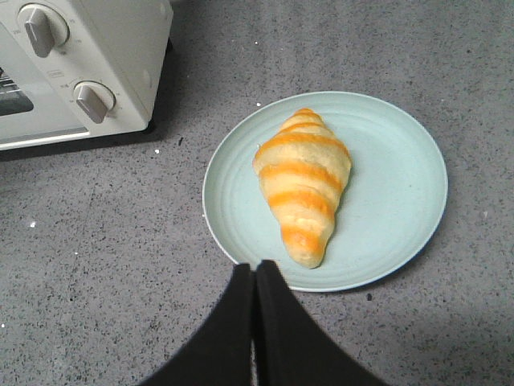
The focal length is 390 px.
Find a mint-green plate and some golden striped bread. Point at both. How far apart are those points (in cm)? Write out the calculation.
Mint-green plate: at (393, 203), depth ≈ 32.8 cm
Golden striped bread: at (302, 166), depth ≈ 31.4 cm
Offset in the image plane ≈ 8.3 cm
Depth offset = 32.8 - 31.4 = 1.4 cm
Total distance = √(offset in the image plane² + depth offset²) = √(8.3² + 1.4²) = 8.4 cm
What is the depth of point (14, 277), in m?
0.365
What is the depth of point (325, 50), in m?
0.467
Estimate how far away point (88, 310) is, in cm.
33.2
